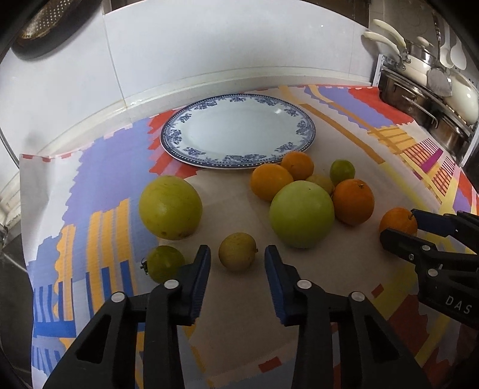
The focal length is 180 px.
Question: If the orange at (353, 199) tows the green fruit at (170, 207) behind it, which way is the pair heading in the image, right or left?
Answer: right

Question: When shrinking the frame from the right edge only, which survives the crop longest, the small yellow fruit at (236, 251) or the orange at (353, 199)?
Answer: the small yellow fruit

